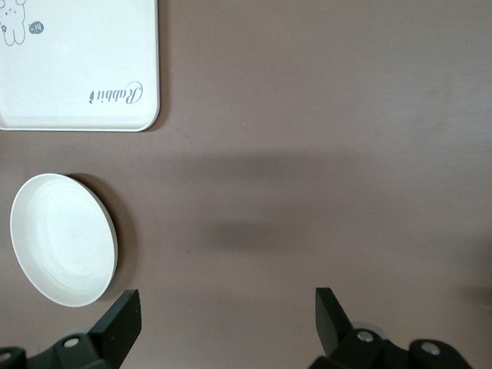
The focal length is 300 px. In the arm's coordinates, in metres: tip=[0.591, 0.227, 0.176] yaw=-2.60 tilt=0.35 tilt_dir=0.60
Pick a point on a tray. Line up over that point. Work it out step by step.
Tray: at (78, 69)
Going straight down, the gripper lands at: (291, 219)
Gap right in the image ≈ -0.279 m
Gap up in the image ≈ 0.183 m
Image right, in the arm's axes = (cos(yaw), sin(yaw)) = (cos(-2.60), sin(-2.60)) = (-0.857, -0.516)
Image up, in the arm's axes = (-sin(yaw), cos(yaw)) = (0.516, -0.857)
Move = gap right * image right + gap up * image up = -0.279 * (-0.857, -0.516) + 0.183 * (0.516, -0.857) = (0.334, -0.013) m
Goal = tip + move = (0.591, 0.227) + (0.334, -0.013) = (0.925, 0.214) m
Length of the move = sqrt(0.334^2 + (-0.013)^2) = 0.334 m
Lined up before the move (within 0.02 m)? 0.334 >= 0.02, so no
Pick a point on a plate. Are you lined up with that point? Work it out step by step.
Plate: at (61, 239)
Going straight down, the gripper lands at: (291, 219)
Gap right in the image ≈ -0.351 m
Gap up in the image ≈ -0.056 m
Image right, in the arm's axes = (cos(yaw), sin(yaw)) = (cos(-2.60), sin(-2.60)) = (-0.857, -0.516)
Image up, in the arm's axes = (-sin(yaw), cos(yaw)) = (0.516, -0.857)
Move = gap right * image right + gap up * image up = -0.351 * (-0.857, -0.516) + (-0.056) * (0.516, -0.857) = (0.272, 0.229) m
Goal = tip + move = (0.591, 0.227) + (0.272, 0.229) = (0.863, 0.456) m
Length of the move = sqrt(0.272^2 + 0.229^2) = 0.356 m
Lined up (within 0.02 m)? 0.356 >= 0.02, so no
